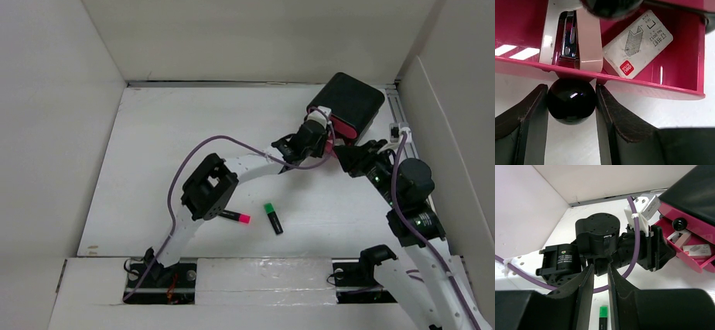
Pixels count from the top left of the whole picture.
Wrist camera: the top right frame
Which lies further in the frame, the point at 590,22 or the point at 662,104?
the point at 662,104

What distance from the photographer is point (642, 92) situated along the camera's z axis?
161 mm

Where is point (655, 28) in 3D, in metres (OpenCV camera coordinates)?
(0.035, -0.038, 0.157)

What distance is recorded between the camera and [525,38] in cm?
13.9

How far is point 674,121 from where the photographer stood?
0.259 metres

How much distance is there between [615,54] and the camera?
146 mm

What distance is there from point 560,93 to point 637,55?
59 millimetres

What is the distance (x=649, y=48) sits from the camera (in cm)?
15.4

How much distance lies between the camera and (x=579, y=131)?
22.5 centimetres

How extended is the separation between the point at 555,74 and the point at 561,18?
0.111 ft

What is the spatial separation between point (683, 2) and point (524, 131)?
0.357 feet

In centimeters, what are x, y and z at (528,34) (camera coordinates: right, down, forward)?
(-5.0, -3.1, 13.9)

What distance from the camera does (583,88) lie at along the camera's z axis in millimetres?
127

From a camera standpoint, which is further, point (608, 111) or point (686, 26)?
point (686, 26)

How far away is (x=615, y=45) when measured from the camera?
0.147 meters

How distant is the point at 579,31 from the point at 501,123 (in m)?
0.071

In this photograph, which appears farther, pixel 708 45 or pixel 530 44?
pixel 708 45

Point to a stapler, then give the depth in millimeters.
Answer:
(569, 39), 133 millimeters
